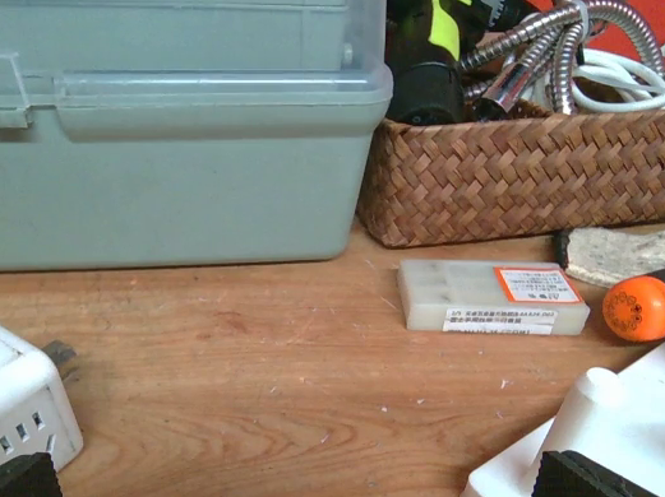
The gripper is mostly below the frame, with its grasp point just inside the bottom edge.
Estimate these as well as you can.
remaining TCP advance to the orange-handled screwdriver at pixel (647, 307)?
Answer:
Around 5.7 inches
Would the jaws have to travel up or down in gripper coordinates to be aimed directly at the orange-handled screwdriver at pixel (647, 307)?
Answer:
Down
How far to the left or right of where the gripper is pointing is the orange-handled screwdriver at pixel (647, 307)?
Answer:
Right: 6.7 inches
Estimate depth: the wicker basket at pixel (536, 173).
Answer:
Around 12.6 inches
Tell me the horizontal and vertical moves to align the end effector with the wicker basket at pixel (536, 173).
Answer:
Right: 6.1 inches / up: 0.3 inches
